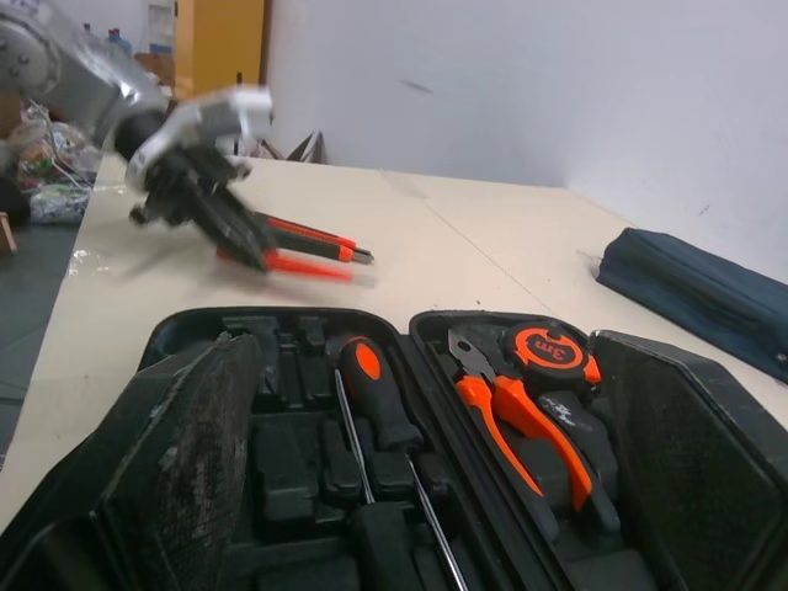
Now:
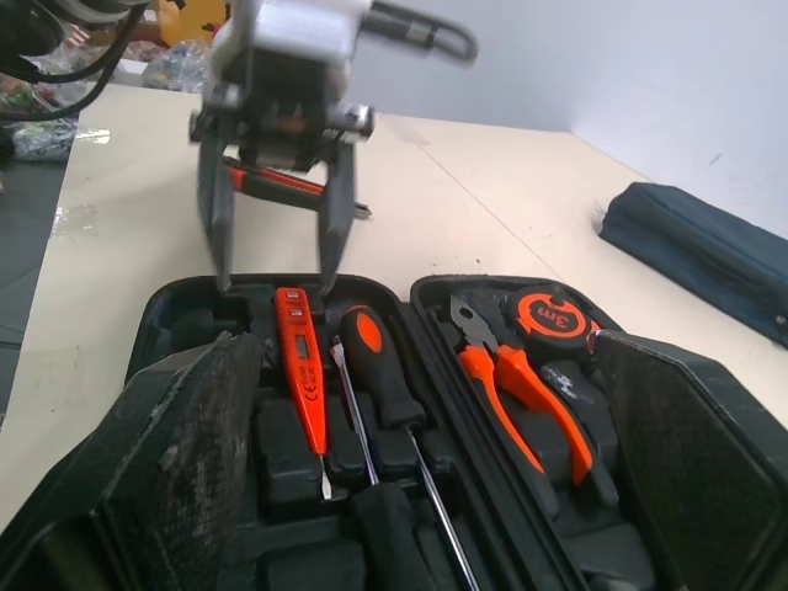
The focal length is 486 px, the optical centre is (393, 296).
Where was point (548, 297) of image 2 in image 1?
[545, 331]
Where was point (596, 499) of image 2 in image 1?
[597, 523]
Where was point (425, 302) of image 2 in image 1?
[424, 336]
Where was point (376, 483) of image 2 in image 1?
[371, 502]
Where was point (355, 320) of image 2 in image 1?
[354, 350]
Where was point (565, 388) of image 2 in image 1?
[563, 416]
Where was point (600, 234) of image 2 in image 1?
[597, 278]
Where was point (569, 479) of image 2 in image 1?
[569, 505]
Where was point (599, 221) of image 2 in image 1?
[595, 266]
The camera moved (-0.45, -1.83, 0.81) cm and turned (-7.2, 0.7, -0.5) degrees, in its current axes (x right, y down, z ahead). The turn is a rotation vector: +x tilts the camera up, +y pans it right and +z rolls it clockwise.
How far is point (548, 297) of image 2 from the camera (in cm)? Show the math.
Same point in image 1: (545, 331)
Lens distortion: small
With the camera's turn undone = (545, 331) rotated by (7.2, -0.7, 0.5) degrees = (538, 271)
Shift in y = 271 - 297 = -26 px
Pixels from centre = 271 - 296 = -25 px
Depth = (focal length × move down - pixels from centre × move ahead) / shift = (486 × (-1.83) - (-25) × 0.81) / (-26) = (-889.38 - (-20.25)) / (-26) = -869.13 / (-26) = 33.4 cm
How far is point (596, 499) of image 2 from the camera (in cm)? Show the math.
Same point in image 1: (597, 523)
Lens distortion: small
With the camera's turn undone = (597, 523) rotated by (7.2, -0.7, 0.5) degrees = (579, 453)
Shift in y = 453 - 499 = -46 px
Pixels from centre = 453 - 296 = 157 px
Depth = (focal length × move down - pixels from centre × move ahead) / shift = (486 × (-1.83) - 157 × 0.81) / (-46) = (-889.38 - 127.17) / (-46) = -1016.55 / (-46) = 22.1 cm
